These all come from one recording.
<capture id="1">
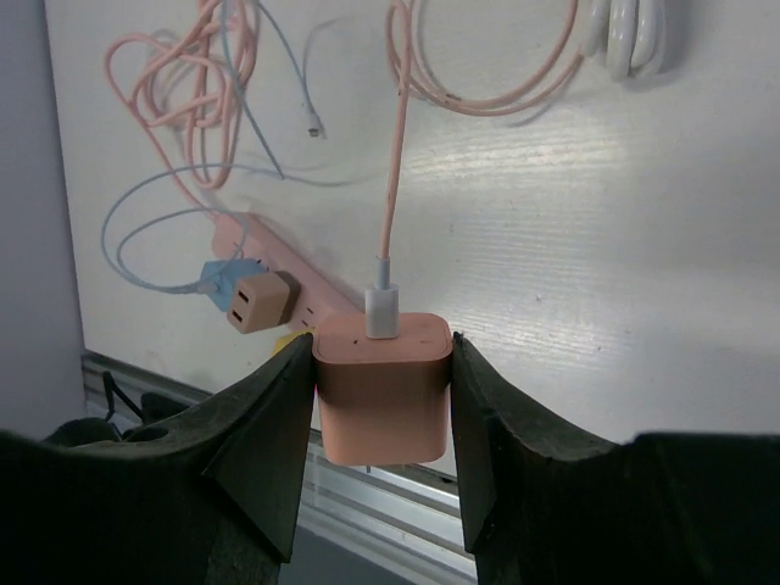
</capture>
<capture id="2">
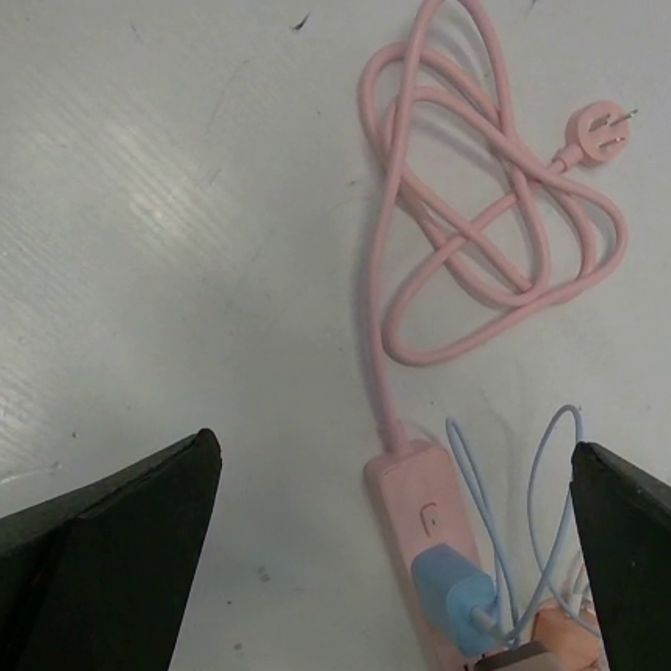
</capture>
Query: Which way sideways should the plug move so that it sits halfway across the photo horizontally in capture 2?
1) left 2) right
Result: 1)
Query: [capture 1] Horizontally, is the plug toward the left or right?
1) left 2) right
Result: 1)
